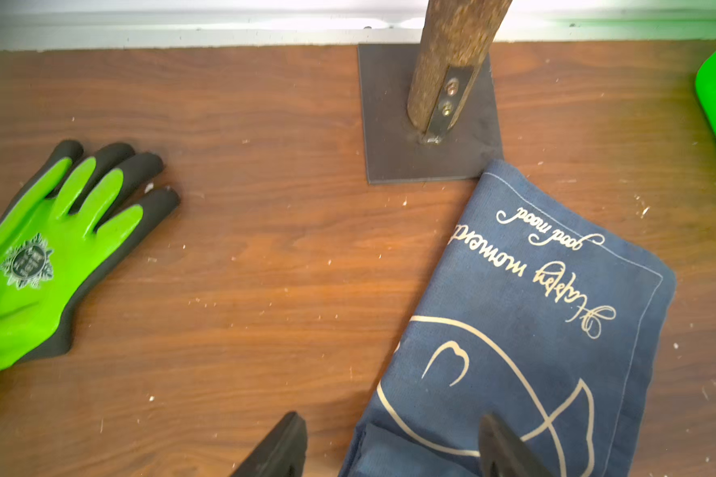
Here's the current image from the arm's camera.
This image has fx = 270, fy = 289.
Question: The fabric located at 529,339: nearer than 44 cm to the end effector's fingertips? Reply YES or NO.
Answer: YES

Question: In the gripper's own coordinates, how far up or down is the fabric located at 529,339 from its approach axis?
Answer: down 3.6 in

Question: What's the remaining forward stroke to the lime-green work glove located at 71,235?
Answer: about 5.6 in

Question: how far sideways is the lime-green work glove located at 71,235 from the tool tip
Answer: left 10.2 in

